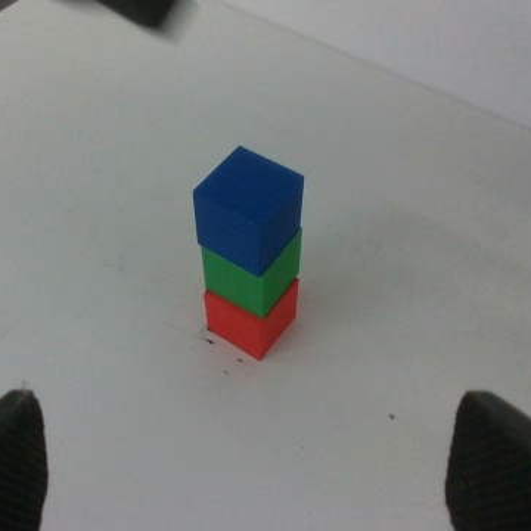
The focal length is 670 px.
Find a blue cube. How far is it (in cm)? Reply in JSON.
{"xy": [247, 198], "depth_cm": 39.2}
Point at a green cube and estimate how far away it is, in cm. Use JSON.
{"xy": [254, 292], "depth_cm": 43.6}
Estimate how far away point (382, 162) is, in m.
0.615
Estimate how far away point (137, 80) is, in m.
0.690
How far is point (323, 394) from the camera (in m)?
0.478
